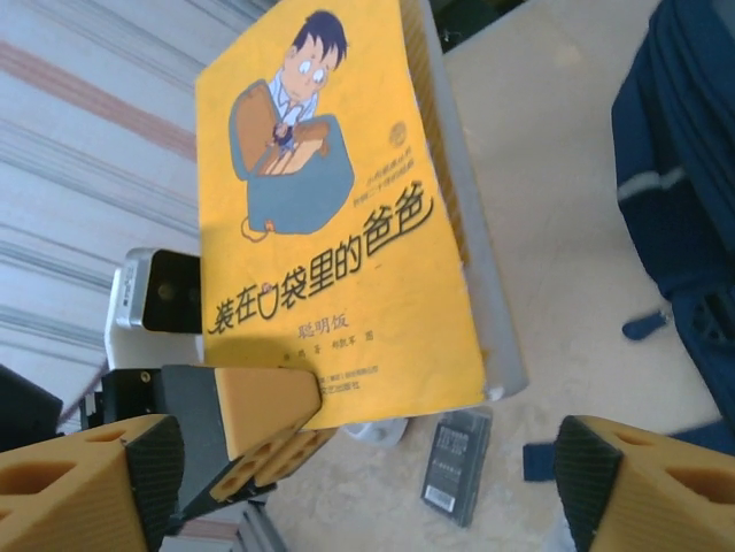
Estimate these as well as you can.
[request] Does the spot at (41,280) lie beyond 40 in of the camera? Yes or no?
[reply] no
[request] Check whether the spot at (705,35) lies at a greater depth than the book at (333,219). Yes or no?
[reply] yes
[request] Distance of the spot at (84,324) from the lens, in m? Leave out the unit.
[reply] 0.584
